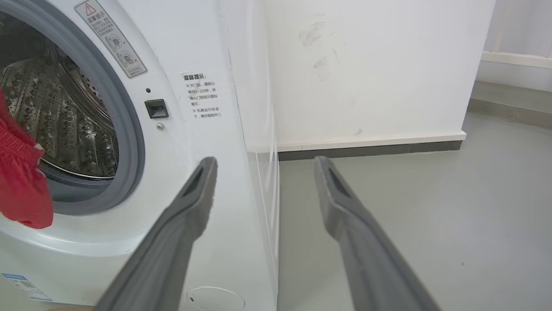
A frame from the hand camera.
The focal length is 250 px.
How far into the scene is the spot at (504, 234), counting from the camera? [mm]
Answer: The spot at (504, 234) sits 636 mm from the camera.
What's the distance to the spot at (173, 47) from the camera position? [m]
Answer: In this image, the depth of the spot at (173, 47) is roughly 0.224 m.
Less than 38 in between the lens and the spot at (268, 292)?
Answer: Yes
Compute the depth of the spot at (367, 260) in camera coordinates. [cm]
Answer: The spot at (367, 260) is at a depth of 7.0 cm.
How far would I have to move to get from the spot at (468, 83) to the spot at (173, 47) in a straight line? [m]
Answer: Going straight from the spot at (468, 83) to the spot at (173, 47) covers 0.975 m.
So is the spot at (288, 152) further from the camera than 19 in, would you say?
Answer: Yes
